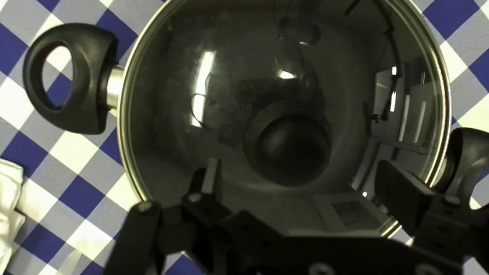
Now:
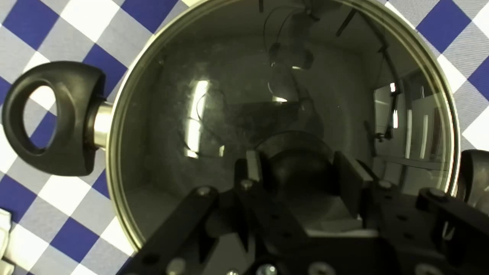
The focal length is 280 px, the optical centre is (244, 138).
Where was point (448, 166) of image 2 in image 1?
[437, 149]
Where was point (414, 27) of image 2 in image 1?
[421, 11]
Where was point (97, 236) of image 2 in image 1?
[102, 195]
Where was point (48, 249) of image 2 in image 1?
[57, 203]
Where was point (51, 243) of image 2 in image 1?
[60, 199]
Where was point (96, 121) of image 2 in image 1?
[108, 83]
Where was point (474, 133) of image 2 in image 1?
[469, 121]
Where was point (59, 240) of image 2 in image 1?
[67, 196]
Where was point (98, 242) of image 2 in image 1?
[104, 200]
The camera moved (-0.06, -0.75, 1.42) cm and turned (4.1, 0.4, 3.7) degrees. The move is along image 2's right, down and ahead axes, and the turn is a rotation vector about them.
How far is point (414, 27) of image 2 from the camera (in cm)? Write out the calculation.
Match in image 1: (421, 11)
Lens distortion: small
Corrected for the turn = (421, 11) rotated by (-4.1, -0.4, -3.7) degrees = (405, 24)
Shift in x = 405 - 414 = -9 px, too small to triangulate
Depth ~ 29.0 cm
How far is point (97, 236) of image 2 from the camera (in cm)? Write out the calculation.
Match in image 1: (102, 195)
Lens distortion: small
Corrected for the turn = (102, 195) rotated by (-4.1, -0.4, -3.7) degrees = (102, 226)
Shift in y = 226 - 236 = -10 px
Pixels from centre = 226 - 138 = 88 px
Depth = (focal length * move down - pixels from centre * move ahead) / shift = (280 * (-0.75) - 88 * 1.42) / (-10) = (-210 - 124.96) / (-10) = -334.96 / (-10) = 33.5 cm
